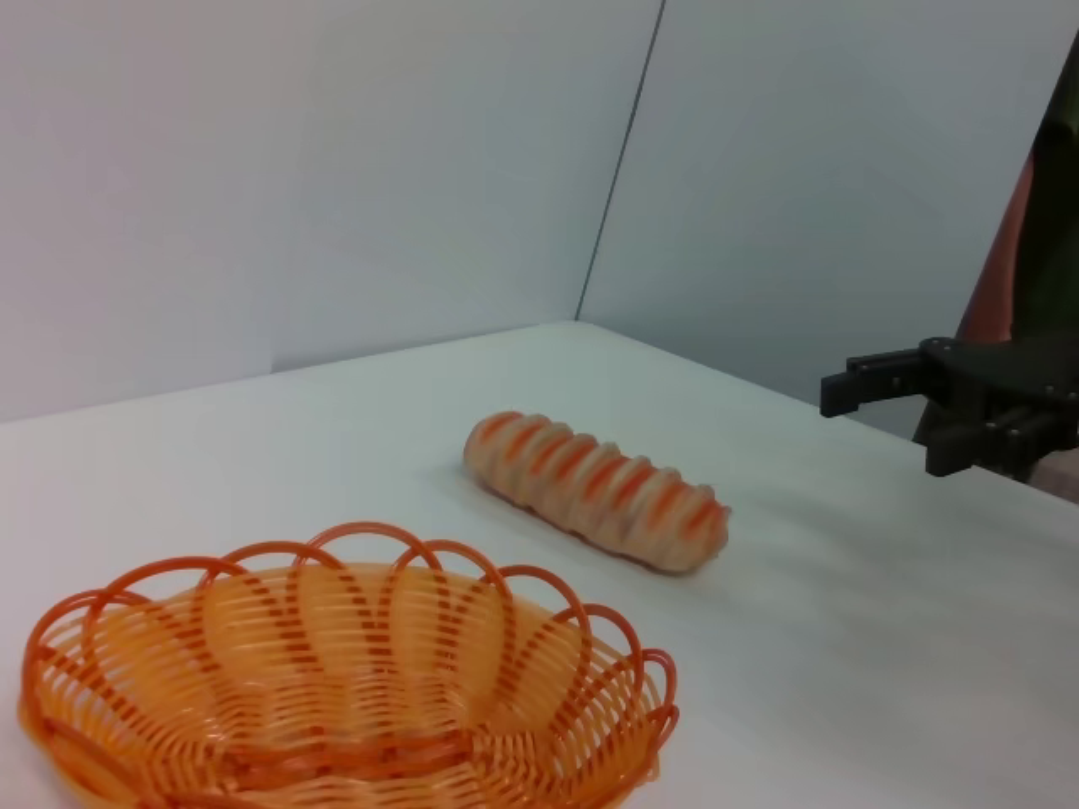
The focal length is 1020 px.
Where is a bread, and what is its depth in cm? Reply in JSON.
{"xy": [599, 489], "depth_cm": 49.3}
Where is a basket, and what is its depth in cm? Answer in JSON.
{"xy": [339, 698], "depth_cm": 32.4}
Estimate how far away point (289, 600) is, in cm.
32.6
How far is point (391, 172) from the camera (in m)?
0.637
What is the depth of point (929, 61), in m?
0.799
